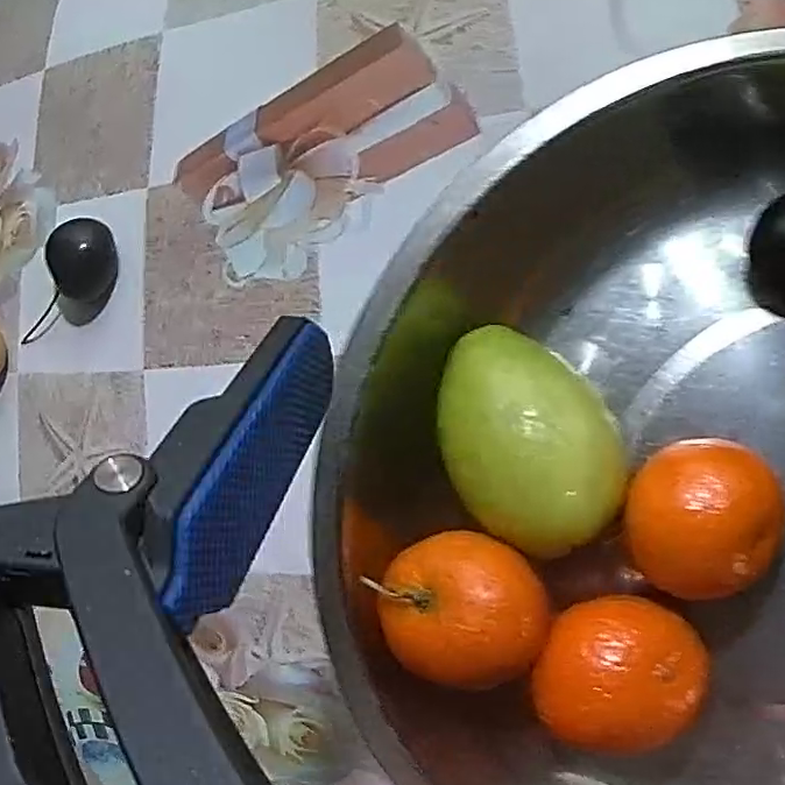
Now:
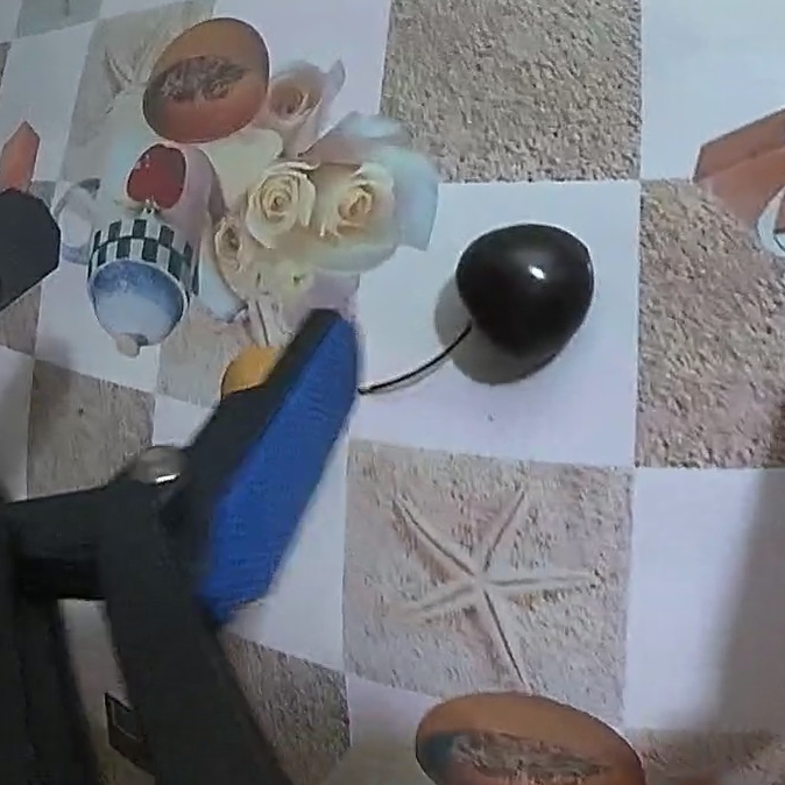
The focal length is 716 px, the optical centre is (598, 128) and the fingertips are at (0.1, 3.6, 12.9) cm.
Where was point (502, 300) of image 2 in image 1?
[61, 265]
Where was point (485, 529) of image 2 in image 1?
[79, 422]
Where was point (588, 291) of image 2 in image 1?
[115, 259]
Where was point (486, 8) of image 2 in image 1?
[84, 92]
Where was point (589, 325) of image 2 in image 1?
[120, 282]
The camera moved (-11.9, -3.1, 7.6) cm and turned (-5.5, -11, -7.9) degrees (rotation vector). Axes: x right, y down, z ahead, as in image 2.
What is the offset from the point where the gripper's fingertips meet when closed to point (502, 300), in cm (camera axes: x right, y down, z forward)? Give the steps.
In image 1: (61, 265)
Lens distortion: too large to triangulate
Estimated depth ≈ 13.3 cm
Right of the camera = (x − centre x) × depth / focal length = (502 − 598) × 13.3 / 716 = -1.8 cm
Down from the camera = (y − centre y) × depth / focal length = (300 − 128) × 13.3 / 716 = 3.2 cm
From the fingertips = (right, down, depth) − fingertips = (-1.8, 3.2, 13.3) − (0.1, 3.6, 12.9) = (-1.9, -0.4, 0.4) cm
Is that point where the fingertips would close? yes
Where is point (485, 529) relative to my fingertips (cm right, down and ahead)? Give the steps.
In image 1: (79, 422)
Lens distortion: too large to triangulate
Estimated depth ≈ 13.5 cm
Right of the camera ≈ -2.4 cm
Down from the camera ≈ 8.6 cm
From the fingertips = (right, down, depth) − fingertips = (-2.4, 8.6, 13.5) − (0.1, 3.6, 12.9) = (-2.5, 5.0, 0.6) cm
Is that point where the fingertips would close? no
